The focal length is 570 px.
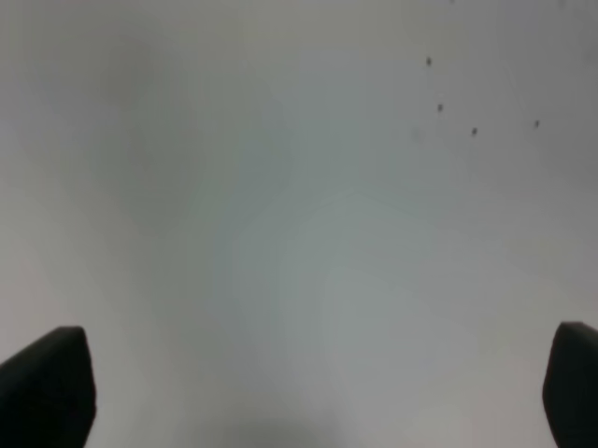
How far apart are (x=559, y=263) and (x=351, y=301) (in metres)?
0.115

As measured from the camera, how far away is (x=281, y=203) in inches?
13.19

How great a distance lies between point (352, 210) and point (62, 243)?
0.599 ft

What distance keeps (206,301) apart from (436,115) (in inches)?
6.85

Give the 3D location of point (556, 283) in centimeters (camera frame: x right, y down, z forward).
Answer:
(14.2, 3.4, 31.5)

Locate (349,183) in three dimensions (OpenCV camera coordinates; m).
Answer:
(0.030, -0.022, 0.328)

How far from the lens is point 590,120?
1.001 feet

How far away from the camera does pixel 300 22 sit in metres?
0.324

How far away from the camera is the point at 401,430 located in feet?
1.094

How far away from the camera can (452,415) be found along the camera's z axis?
32.8cm

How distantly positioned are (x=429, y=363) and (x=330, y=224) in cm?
9.8

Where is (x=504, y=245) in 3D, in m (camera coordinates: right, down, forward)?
(0.114, 0.013, 0.317)

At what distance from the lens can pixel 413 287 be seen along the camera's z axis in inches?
12.86

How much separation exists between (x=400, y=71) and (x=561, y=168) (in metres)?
0.102

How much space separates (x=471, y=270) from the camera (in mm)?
321

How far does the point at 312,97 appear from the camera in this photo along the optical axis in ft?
1.072

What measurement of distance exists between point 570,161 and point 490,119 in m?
0.048

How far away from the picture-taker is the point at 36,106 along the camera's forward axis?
35.3 cm
